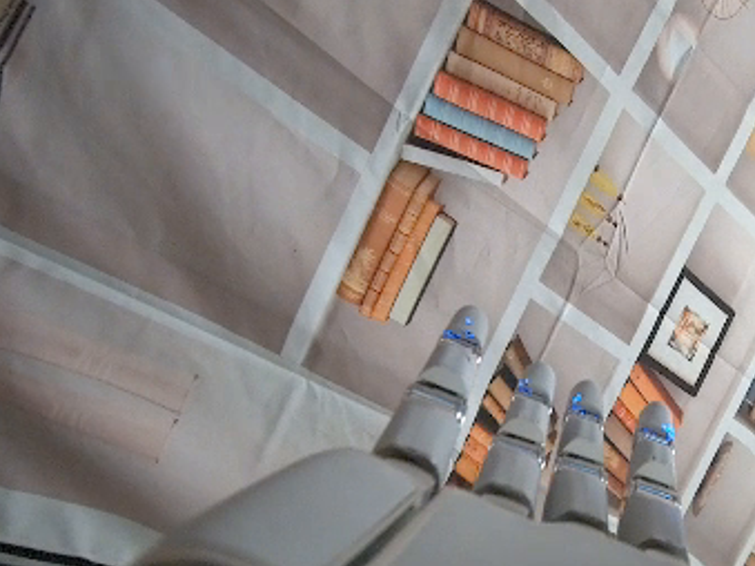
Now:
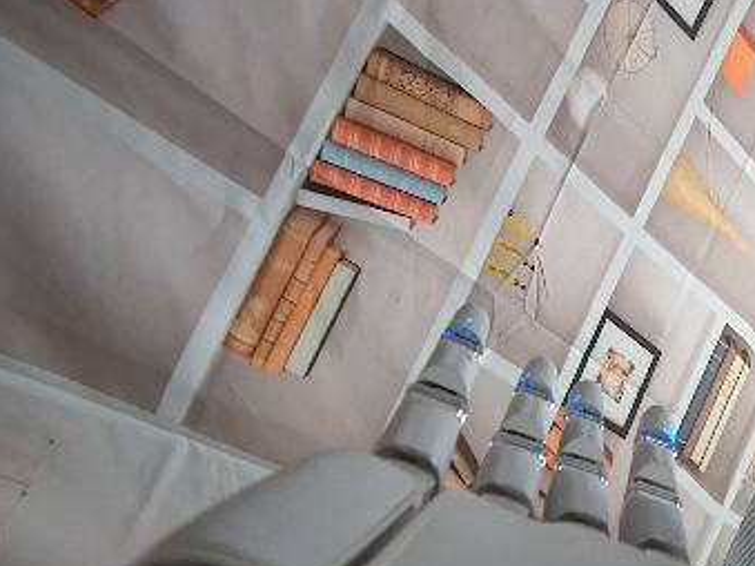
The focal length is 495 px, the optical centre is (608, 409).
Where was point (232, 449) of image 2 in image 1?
[343, 389]
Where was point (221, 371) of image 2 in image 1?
[335, 317]
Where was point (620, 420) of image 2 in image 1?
[691, 378]
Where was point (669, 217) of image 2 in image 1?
[751, 173]
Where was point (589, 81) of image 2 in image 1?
[679, 29]
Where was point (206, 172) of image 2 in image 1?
[323, 127]
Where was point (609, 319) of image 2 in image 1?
[686, 277]
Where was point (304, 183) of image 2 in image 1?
[408, 138]
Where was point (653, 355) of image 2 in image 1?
[727, 315]
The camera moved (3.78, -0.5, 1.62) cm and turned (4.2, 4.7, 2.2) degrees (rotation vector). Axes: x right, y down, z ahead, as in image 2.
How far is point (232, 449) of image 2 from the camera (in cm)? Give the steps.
Match in image 1: (343, 389)
Lens distortion: small
Without the rotation = (343, 389) rotated by (-4.2, -4.7, -2.2) degrees = (288, 437)
Disparity in x = 288 - 232 = 56 px
Pixels from centre = 288 - 608 = -320 px
Depth = (focal length * move right - pixels from centre * move ahead) / disparity = (495 * 3.78 - (-320) * 1.62) / 56 = (1871.1 - (-518.4)) / 56 = 2389.5 / 56 = 42.7 cm
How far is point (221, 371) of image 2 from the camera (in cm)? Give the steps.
Match in image 1: (335, 317)
Lens distortion: small
Without the rotation = (335, 317) rotated by (-4.2, -4.7, -2.2) degrees = (280, 362)
Disparity in x = 280 - 221 = 59 px
Pixels from centre = 280 - 608 = -328 px
Depth = (focal length * move right - pixels from centre * move ahead) / disparity = (495 * 3.78 - (-328) * 1.62) / 59 = (1871.1 - (-531.36)) / 59 = 2402.46 / 59 = 40.7 cm
